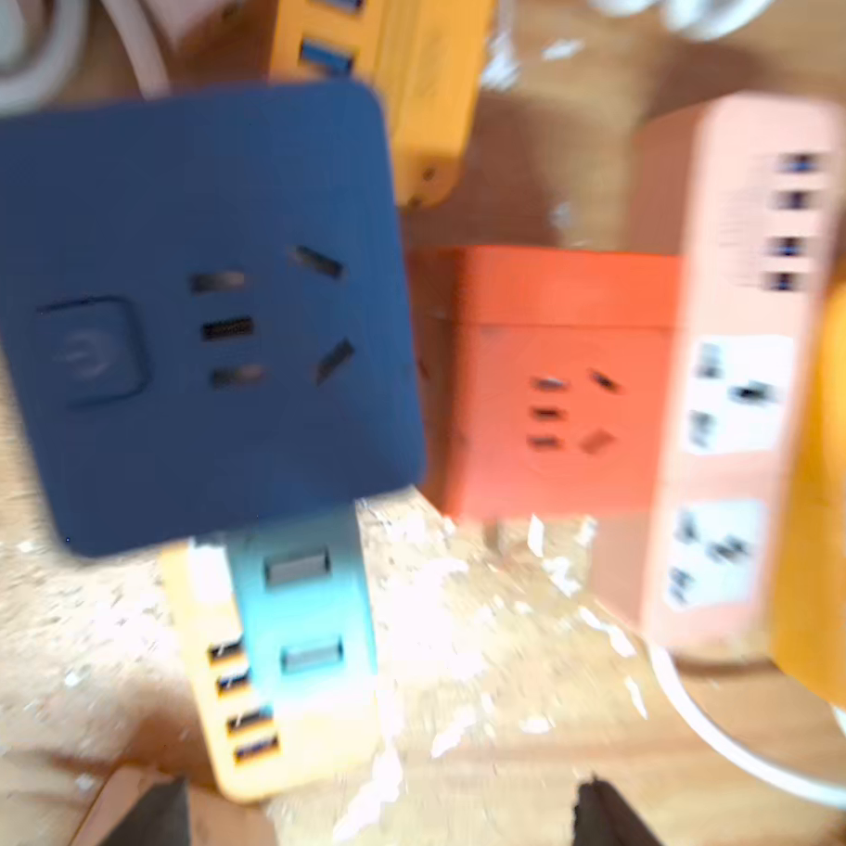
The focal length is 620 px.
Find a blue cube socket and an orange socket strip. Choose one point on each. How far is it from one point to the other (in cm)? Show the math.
Blue cube socket: pixel (186, 229), depth ~ 8.9 cm
Orange socket strip: pixel (544, 329), depth ~ 14.8 cm
Offset across the image ~ 6.7 cm
Depth offset = 14.8 - 8.9 = 5.9 cm
Straight-line distance = sqrt(offset across the image**2 + depth offset**2) = sqrt(6.7**2 + 5.9**2) = 8.9 cm
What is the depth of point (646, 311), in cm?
15.3
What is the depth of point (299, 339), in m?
0.10
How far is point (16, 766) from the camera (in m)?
0.19
